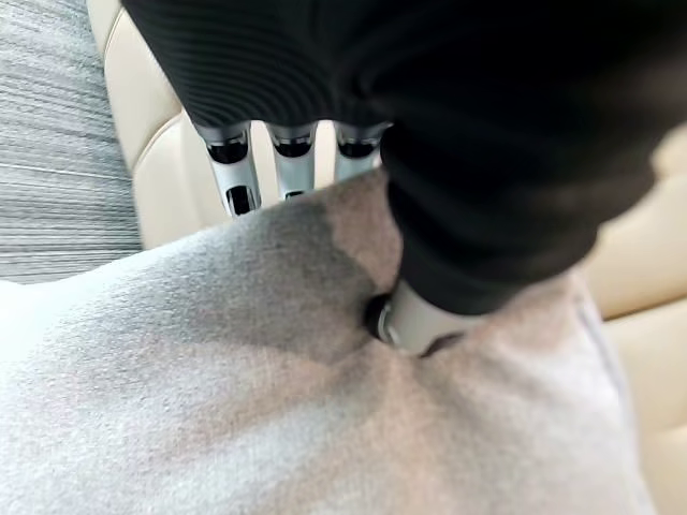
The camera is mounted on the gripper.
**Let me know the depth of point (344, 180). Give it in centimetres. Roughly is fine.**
about 11 cm

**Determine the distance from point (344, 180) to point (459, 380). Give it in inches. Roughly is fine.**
about 3 in

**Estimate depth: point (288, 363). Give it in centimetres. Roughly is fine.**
about 10 cm

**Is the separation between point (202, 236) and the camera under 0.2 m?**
yes

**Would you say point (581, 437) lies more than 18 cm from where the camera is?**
no

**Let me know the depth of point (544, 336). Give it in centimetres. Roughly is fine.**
about 12 cm

